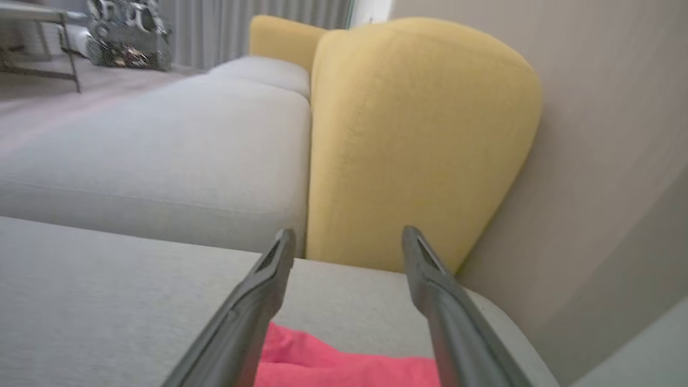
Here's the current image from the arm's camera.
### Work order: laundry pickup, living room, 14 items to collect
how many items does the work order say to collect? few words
14 items

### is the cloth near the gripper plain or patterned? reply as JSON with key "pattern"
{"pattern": "plain"}

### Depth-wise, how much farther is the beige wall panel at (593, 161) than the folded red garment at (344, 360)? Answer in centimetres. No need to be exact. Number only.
14

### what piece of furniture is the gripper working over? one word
Sofa

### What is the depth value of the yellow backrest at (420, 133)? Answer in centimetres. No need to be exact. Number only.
37

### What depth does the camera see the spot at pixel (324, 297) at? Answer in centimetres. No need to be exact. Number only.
29

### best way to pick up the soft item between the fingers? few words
Pinch a raised fold, lift gently

